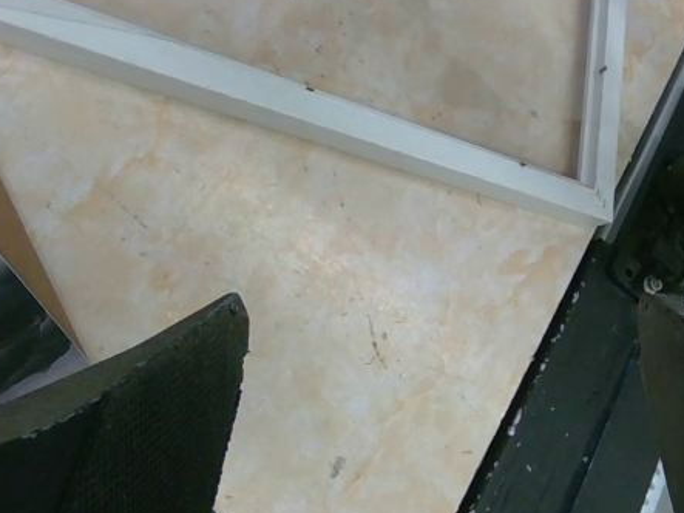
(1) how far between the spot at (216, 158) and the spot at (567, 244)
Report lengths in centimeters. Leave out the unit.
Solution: 23.5
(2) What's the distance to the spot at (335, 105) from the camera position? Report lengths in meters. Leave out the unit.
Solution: 0.365
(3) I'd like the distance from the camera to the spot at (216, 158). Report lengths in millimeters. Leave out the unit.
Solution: 364
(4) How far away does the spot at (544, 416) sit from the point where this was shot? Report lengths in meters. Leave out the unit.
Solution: 0.412
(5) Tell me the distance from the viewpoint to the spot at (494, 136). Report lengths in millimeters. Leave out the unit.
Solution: 430
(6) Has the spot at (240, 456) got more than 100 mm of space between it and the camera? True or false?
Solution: True
